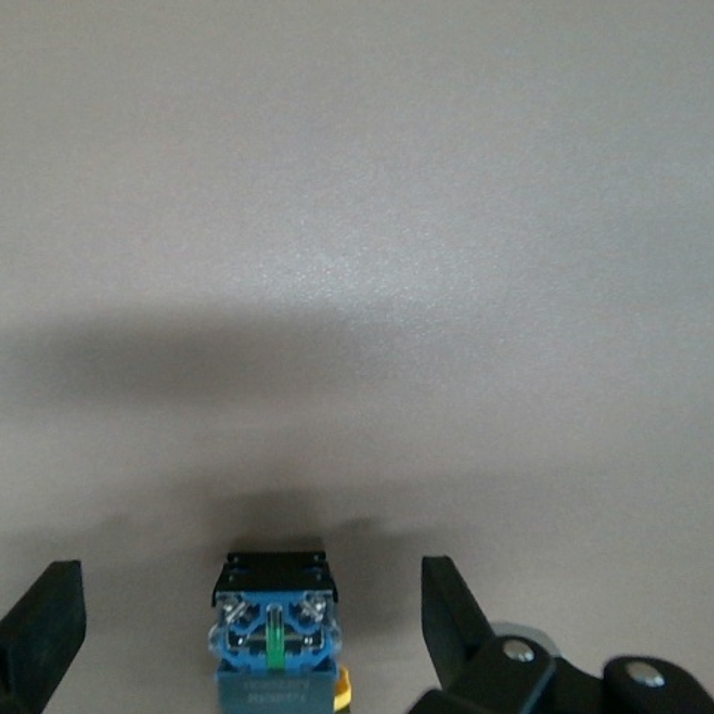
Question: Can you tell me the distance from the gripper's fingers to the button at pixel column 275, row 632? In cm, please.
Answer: About 2 centimetres

